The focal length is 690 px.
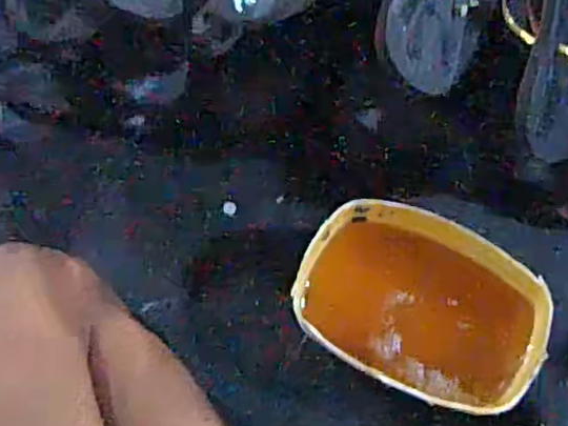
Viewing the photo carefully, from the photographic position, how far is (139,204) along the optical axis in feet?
1.884

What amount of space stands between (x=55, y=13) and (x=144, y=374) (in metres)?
0.284

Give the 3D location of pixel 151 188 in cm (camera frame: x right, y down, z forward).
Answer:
(-10.7, -2.0, 57.9)

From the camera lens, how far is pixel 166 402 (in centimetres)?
54.6

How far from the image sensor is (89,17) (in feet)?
1.790

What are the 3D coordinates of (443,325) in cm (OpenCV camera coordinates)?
(12.9, 9.1, 55.1)

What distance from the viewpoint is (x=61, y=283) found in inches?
21.02

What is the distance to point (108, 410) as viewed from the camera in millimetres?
524

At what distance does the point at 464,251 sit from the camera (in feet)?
1.804

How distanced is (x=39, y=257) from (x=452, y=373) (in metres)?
0.329

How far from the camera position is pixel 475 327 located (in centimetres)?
54.8

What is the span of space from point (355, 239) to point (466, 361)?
0.434 feet

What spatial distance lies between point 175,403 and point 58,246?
0.491 feet

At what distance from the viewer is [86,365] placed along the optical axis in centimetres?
52.8

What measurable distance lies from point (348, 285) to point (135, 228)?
178 mm

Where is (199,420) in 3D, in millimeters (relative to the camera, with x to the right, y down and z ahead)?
(-65, 162, 551)

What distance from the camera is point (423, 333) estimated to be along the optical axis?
0.550 meters

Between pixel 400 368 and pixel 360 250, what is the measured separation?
0.099 m
